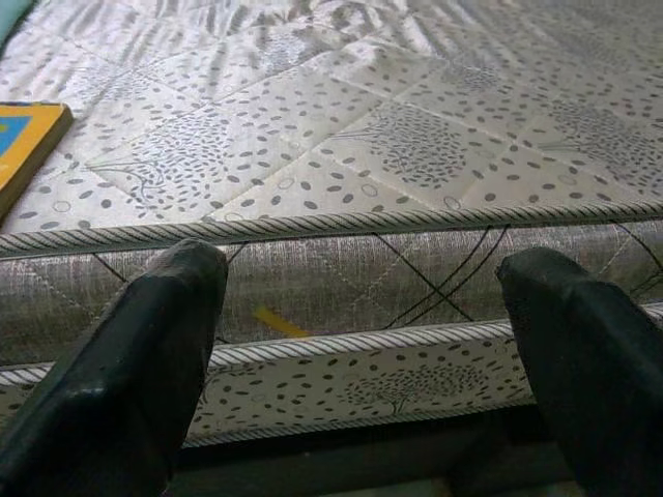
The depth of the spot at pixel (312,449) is thirty-six centimetres.
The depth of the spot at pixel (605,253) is twenty-five centimetres.
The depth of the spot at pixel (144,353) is six centimetres.
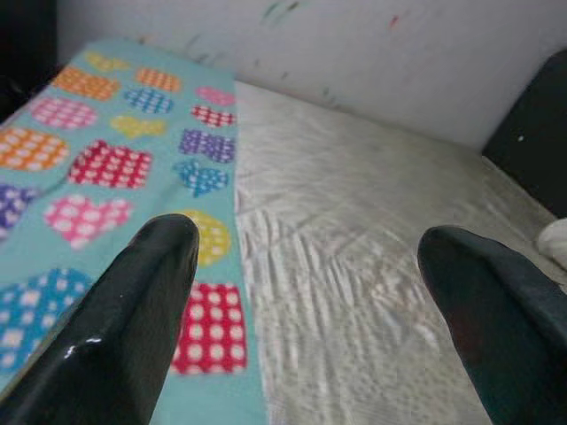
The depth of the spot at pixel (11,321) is forty-one centimetres.
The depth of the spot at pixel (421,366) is fifty-six centimetres.
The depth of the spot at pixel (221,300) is fifty-three centimetres.
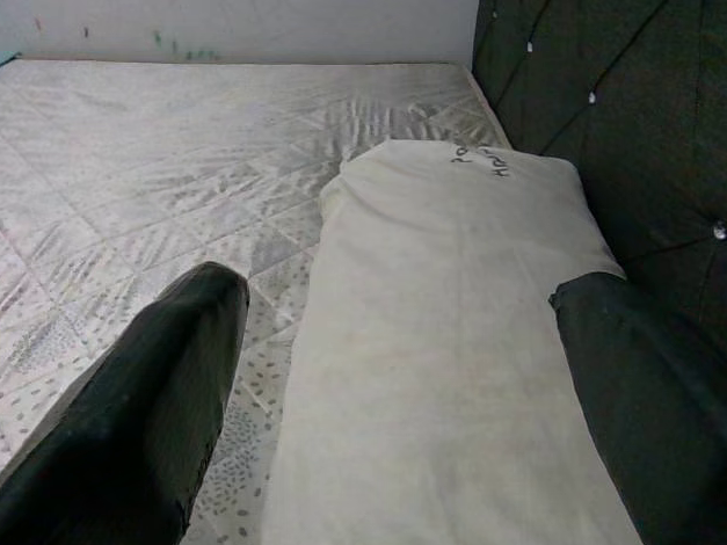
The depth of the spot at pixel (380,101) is one hundred six centimetres.
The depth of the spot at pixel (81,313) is fifty-seven centimetres.
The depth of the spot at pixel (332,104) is one hundred five centimetres.
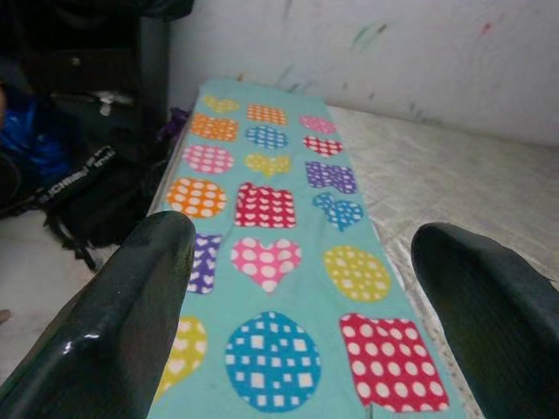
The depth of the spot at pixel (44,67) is ninety-four centimetres.
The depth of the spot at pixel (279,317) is fifty-three centimetres.
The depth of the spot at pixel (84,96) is ninety-nine centimetres.
